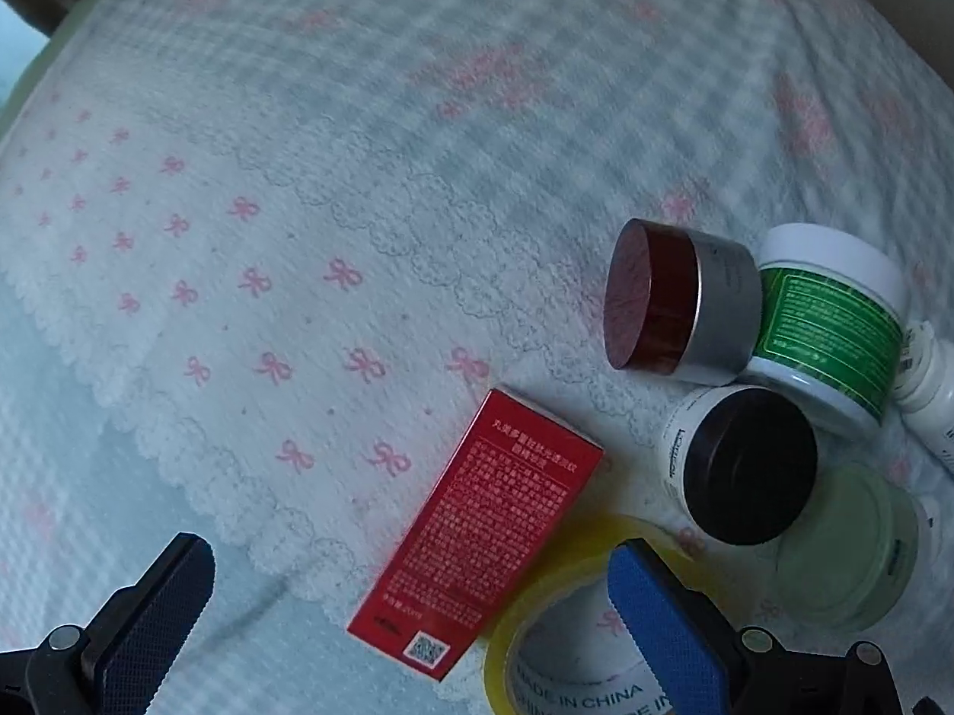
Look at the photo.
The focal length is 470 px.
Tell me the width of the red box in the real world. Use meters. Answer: 0.038
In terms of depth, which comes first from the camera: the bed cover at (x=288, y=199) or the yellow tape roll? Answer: yellow tape roll
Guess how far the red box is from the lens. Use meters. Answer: 0.135
